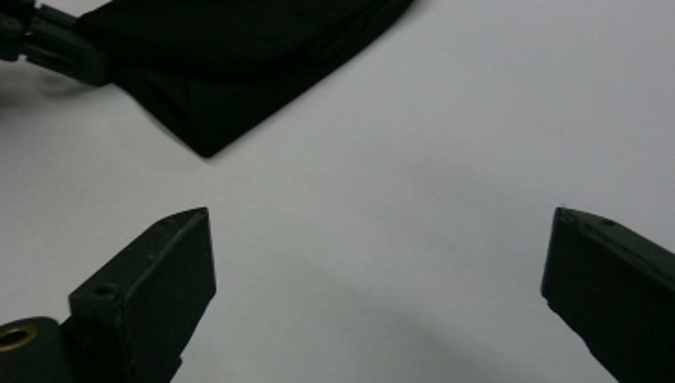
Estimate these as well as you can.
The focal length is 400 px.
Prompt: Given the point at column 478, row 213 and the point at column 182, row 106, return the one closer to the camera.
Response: Looks like the point at column 478, row 213.

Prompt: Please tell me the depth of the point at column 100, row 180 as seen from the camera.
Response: I'd estimate 18.6 centimetres.

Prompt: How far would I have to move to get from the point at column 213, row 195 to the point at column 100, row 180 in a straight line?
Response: approx 5.6 centimetres

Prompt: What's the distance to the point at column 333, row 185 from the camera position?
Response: I'd estimate 17.7 centimetres.

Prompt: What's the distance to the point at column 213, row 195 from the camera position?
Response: Estimated at 17.7 centimetres.

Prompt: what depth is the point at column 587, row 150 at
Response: The camera is 18.3 centimetres from the point at column 587, row 150.

